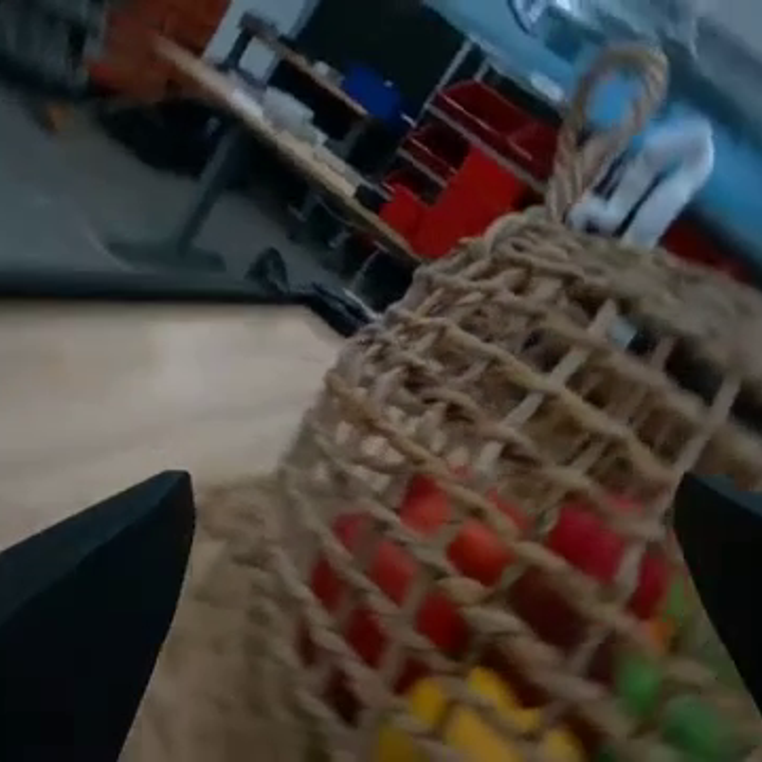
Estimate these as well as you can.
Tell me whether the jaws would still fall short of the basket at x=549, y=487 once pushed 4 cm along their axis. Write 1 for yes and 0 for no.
1
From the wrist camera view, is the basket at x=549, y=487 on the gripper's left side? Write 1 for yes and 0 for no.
0
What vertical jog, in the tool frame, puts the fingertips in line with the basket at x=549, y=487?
4.4 cm down
